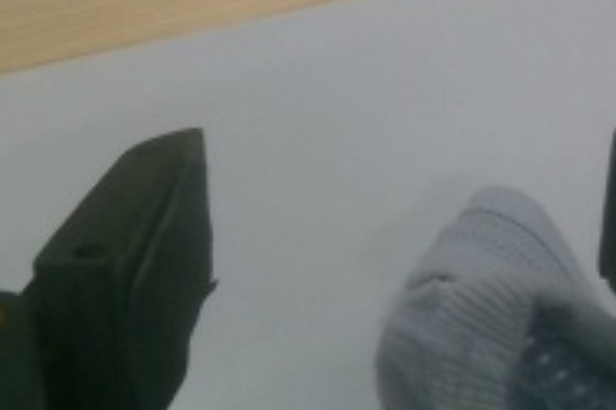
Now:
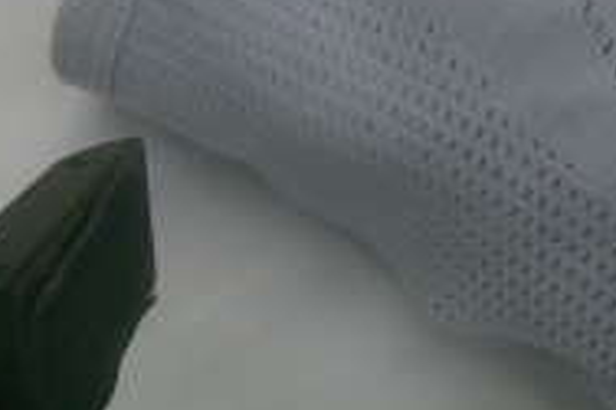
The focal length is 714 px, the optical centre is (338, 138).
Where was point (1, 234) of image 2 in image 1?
on the gripper
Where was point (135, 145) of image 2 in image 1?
on the gripper
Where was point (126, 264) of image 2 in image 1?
on the gripper
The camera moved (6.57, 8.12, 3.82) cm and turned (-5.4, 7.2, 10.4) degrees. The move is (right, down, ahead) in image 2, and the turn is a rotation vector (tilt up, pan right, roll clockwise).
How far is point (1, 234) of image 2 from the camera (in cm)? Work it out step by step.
In image 1: it moves with the camera, so can't triangulate
Depth by eye ≈ 7.2 cm
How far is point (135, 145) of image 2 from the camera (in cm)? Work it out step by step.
In image 1: it moves with the camera, so can't triangulate
Depth by eye ≈ 9.3 cm
